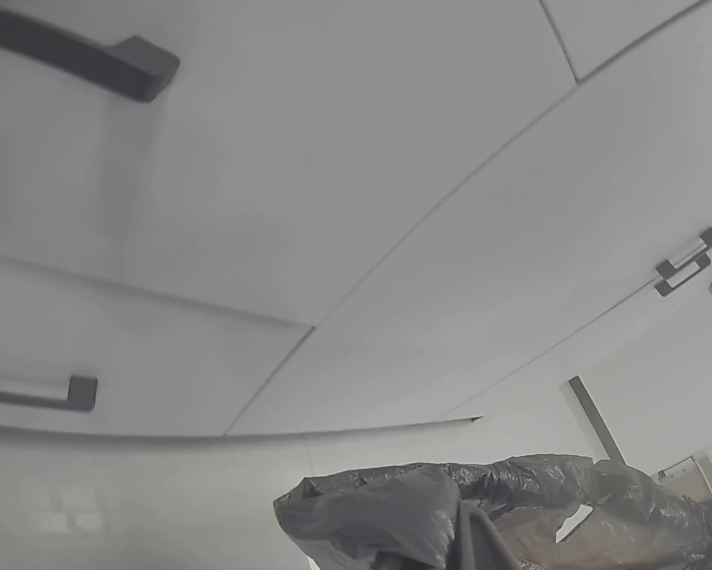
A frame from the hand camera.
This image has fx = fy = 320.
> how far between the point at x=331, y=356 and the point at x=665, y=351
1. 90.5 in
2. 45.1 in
1
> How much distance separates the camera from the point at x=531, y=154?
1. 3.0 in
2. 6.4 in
2
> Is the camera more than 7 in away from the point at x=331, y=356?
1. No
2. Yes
2
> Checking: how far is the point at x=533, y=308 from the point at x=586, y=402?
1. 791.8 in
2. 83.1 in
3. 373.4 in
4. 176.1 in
2
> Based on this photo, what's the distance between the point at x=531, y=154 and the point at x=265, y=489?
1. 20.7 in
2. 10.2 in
1
